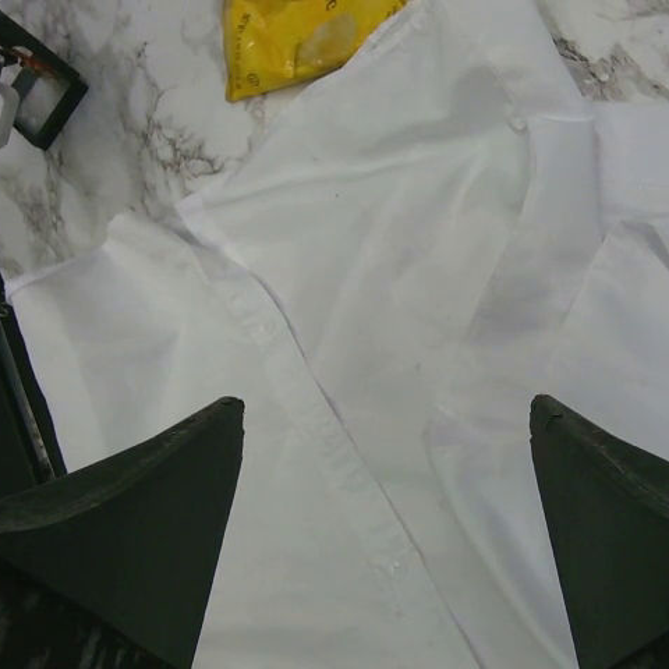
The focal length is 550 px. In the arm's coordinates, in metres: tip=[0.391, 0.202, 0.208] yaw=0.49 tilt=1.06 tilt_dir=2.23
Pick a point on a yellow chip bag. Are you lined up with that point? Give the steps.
Yellow chip bag: at (280, 42)
Where the gripper would land if lowered vertically: (483, 418)
Gap right in the picture ≈ -0.134 m
Gap up in the picture ≈ 0.267 m
Picture right, in the arm's axes = (cos(yaw), sin(yaw)) = (cos(0.49), sin(0.49)) = (0.882, 0.471)
Picture up, in the arm's axes = (-sin(yaw), cos(yaw)) = (-0.471, 0.882)
Move = gap right · picture right + gap up · picture up = -0.134 · (0.882, 0.471) + 0.267 · (-0.471, 0.882) = (-0.244, 0.172) m
New position = tip + move = (0.391, 0.202) + (-0.244, 0.172) = (0.147, 0.374) m
Length of the move = √((-0.244)² + 0.172²) = 0.299 m
Lined up (within 0.02 m)? 0.299 ≥ 0.02, so no
